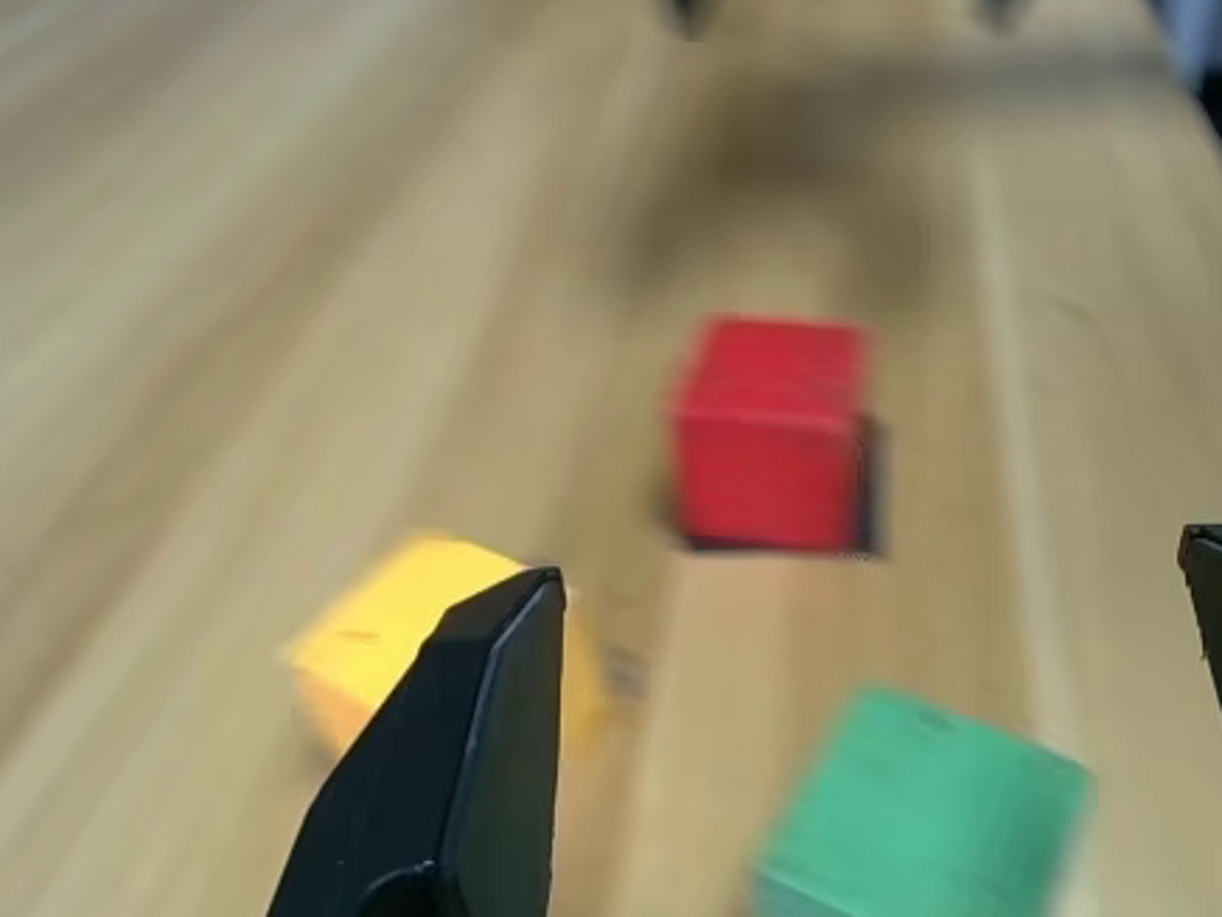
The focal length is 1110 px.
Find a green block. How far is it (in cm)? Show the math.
Position in the image: (917, 851)
Opposite edges: (779, 822), (1044, 914)
Size in pixels = sqrt((1044 - 779)**2 + (914 - 822)**2) = 281 px
Actual size ~ 4.1 cm
Depth = focal length * actual size / size in pixels = 1110 * 4.1 / 281 = 16.2 cm
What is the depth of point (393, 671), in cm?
20.1
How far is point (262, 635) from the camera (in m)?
0.262
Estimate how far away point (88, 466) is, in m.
0.314
